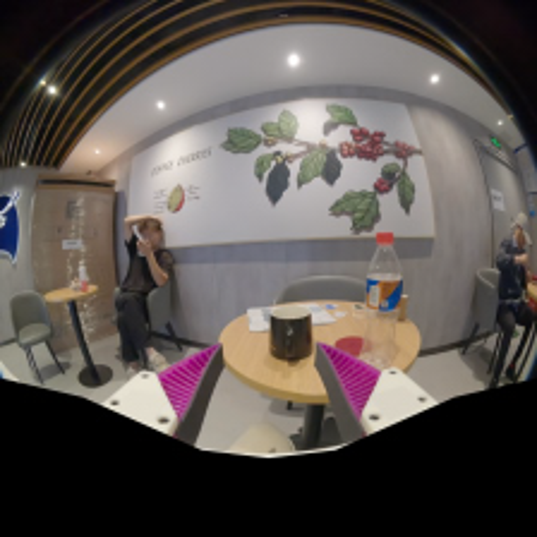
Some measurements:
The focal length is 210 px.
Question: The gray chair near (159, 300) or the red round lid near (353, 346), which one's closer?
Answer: Comparing the red round lid near (353, 346) with the gray chair near (159, 300), the nearer to the camera is the red round lid.

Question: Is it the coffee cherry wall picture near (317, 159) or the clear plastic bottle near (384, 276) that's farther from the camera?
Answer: When the coffee cherry wall picture near (317, 159) and the clear plastic bottle near (384, 276) are compared by camera distance, the farther is the coffee cherry wall picture.

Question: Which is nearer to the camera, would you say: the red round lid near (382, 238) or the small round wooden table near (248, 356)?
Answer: Of the two, the red round lid near (382, 238) and the small round wooden table near (248, 356), the one nearest the camera is the red round lid.

